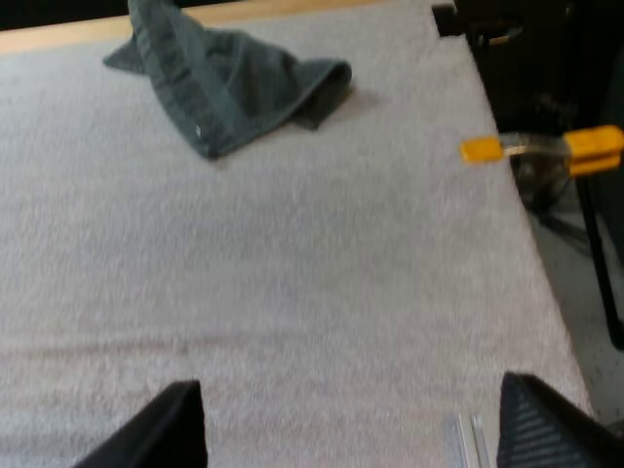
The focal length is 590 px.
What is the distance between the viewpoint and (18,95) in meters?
0.746

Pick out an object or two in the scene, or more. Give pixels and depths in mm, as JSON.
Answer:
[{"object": "orange clamp", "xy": [546, 145], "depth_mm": 578}, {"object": "crumpled towel", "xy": [229, 83], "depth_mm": 636}]

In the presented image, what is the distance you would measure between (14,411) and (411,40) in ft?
1.839

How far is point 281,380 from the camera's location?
441 millimetres

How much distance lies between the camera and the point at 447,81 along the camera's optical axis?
0.646 meters

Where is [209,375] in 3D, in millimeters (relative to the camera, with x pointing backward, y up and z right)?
(-452, -101, -83)

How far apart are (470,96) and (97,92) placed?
0.441m

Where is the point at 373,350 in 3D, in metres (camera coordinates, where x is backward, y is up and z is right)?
(-0.447, -0.081, 0.041)

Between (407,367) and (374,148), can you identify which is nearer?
(407,367)

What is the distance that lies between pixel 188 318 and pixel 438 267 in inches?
8.24

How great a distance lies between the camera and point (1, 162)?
0.662m

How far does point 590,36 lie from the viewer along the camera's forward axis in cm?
107.0

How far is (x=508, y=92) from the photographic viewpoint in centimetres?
117.7

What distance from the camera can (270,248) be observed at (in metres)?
0.526

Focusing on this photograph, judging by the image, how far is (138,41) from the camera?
72.1 cm

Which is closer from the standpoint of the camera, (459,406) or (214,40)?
(459,406)

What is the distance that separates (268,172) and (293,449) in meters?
0.282

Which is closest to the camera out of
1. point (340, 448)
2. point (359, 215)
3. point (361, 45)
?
point (340, 448)
